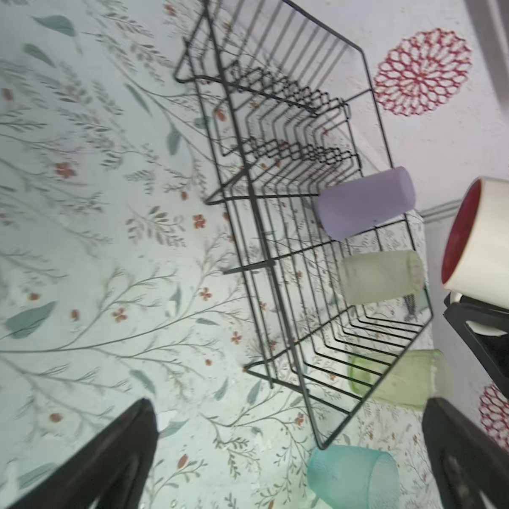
[request] Is it true that the beige cup located at (380, 278) is anywhere but the left half of the image?
[reply] yes
[request] If the lilac cup located at (365, 202) slid sideways at a constant speed, which way, right or left, would get it out of the photo sooner?
[reply] right
[request] In a sideways sweep starting at the far right edge of the camera view, does the gripper line up with the lilac cup located at (365, 202) after or before its current spot?
[reply] before
